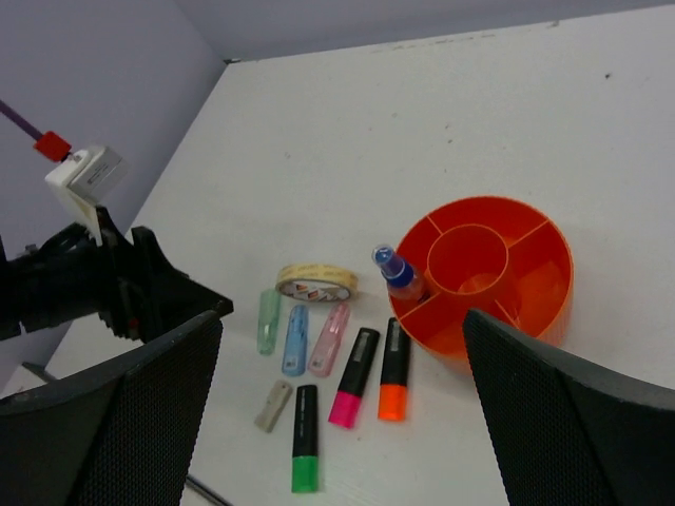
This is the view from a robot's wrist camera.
Question for the scene: gripper goes 11 centimetres ahead in its facing direction — is the round orange organiser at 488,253 still beyond it? True or false?
True
Compute the depth of the glossy black green-capped marker at 306,431 in camera coordinates. Answer in centimetres. Write numbers in words.
Forty-three centimetres
How far are the pincers' tips from the orange-capped marker at 397,347 (centimetres)? Write numbers in words.
Twenty-nine centimetres
In the left-right direction, how far is the round orange organiser from the fingers (centimetres)? Write numbers in words.
Right by twelve centimetres
Is the glossy black green-capped marker at 306,431 left or right of the robot hand?
Left
